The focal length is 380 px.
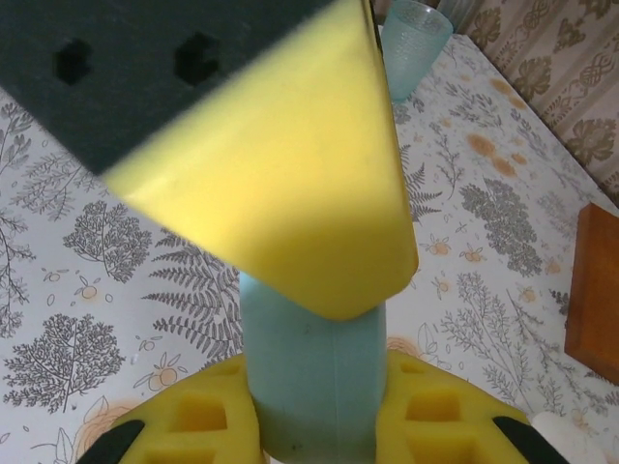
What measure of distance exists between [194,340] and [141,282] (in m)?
0.059

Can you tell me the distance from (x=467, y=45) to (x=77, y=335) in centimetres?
71.2

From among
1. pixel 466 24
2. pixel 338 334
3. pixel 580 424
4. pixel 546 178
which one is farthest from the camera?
pixel 466 24

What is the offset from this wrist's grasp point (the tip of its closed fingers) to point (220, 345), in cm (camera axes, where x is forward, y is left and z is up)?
(16.7, 6.5, -4.3)

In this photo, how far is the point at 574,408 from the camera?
304mm

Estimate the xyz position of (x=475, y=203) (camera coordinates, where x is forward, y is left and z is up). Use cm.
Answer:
(41.8, -18.1, 3.1)

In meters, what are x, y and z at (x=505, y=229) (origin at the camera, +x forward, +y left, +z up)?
(0.405, -0.208, 0.002)

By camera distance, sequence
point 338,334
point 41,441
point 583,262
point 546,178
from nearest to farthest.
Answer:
1. point 338,334
2. point 41,441
3. point 583,262
4. point 546,178

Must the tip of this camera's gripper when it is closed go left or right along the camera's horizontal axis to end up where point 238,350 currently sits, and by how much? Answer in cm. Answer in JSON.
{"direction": "left", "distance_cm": 5.3}

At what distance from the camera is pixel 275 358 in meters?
0.067

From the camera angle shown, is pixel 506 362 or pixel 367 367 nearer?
pixel 367 367

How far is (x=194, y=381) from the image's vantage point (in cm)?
7.6

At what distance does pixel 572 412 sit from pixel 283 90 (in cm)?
37.5

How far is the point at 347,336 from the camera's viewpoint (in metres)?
0.065

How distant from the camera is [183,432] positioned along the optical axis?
0.197 ft

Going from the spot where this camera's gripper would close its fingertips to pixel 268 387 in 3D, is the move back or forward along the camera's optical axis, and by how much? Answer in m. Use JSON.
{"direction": "back", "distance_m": 0.025}

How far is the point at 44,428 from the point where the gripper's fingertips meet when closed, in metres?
0.206

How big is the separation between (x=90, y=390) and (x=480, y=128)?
51.7 cm

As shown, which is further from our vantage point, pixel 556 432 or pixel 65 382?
pixel 556 432

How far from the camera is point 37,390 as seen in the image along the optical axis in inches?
8.62

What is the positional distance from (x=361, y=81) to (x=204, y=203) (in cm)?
2.1

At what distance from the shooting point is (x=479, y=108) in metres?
0.539

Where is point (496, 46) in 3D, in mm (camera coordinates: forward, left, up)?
(651, -321, 322)

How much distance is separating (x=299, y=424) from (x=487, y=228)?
384 millimetres

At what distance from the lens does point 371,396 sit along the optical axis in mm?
68

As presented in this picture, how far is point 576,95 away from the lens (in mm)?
538

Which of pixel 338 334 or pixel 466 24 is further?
pixel 466 24
